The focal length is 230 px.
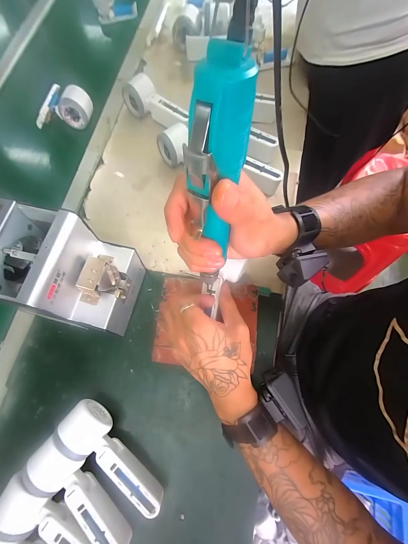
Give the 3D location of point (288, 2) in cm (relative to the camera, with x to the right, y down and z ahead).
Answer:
(19.6, -63.3, 67.7)

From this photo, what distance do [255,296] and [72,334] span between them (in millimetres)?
295

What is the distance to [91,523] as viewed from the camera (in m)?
0.220

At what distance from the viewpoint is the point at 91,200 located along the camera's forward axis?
458 mm

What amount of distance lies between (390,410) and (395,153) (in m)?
1.475

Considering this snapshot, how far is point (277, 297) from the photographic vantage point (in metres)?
0.385

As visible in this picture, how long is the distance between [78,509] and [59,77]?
2.230 metres

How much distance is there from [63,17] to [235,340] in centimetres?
201.3

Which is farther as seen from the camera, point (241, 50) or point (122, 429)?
point (122, 429)

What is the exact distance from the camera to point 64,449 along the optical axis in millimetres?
241

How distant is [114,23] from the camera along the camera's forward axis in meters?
0.699

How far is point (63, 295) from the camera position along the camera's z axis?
0.295 metres

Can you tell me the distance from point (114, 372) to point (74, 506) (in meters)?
0.162

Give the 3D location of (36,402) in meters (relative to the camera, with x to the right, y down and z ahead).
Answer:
(-0.262, 0.206, 0.308)

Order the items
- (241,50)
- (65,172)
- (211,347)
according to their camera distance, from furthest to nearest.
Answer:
(65,172)
(211,347)
(241,50)

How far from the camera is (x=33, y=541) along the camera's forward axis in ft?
0.719

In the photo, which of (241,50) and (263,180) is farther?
(263,180)

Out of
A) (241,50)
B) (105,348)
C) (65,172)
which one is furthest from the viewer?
(65,172)

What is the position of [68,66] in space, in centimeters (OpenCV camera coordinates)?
(-87.3, -126.0, 160.1)

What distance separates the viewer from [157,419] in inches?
11.87

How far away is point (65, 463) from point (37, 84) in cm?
217.1

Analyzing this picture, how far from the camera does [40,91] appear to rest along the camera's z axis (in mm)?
1619

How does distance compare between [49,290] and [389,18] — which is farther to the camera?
[389,18]
